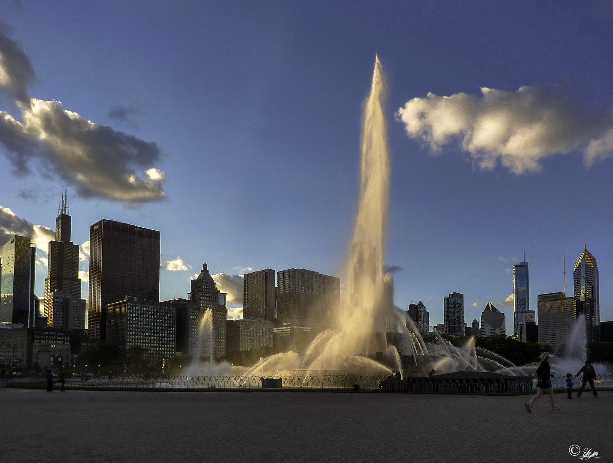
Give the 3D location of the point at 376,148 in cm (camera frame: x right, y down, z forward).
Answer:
(758, -898, 6100)

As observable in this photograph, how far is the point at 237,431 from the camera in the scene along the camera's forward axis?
14953mm

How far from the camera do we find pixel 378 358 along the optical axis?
4881 centimetres

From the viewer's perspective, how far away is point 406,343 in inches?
2195

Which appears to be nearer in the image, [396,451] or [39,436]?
[396,451]

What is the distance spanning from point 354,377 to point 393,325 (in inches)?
547

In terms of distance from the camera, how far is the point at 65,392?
40219mm

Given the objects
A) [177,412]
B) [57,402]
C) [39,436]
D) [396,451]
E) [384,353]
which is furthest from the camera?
[384,353]

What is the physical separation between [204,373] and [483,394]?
54067mm

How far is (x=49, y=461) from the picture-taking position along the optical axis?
1067 centimetres

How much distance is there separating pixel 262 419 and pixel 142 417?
13.8ft

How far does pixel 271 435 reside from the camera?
1411 cm

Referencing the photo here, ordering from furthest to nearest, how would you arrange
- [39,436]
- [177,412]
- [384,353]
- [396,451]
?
[384,353] > [177,412] > [39,436] > [396,451]

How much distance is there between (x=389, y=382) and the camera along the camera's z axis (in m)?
35.9

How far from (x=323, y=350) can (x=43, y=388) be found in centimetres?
2610

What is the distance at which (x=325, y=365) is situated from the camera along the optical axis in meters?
50.9

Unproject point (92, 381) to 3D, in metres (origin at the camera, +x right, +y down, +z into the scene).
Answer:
(-29.97, 21.07, 79.06)

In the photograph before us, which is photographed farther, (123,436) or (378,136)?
(378,136)

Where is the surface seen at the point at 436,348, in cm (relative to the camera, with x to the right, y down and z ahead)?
(1807, 1628, 7856)

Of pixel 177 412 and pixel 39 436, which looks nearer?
pixel 39 436

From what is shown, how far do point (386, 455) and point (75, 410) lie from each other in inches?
611

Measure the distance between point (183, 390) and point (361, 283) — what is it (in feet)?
85.6

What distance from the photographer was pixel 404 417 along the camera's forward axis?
725 inches
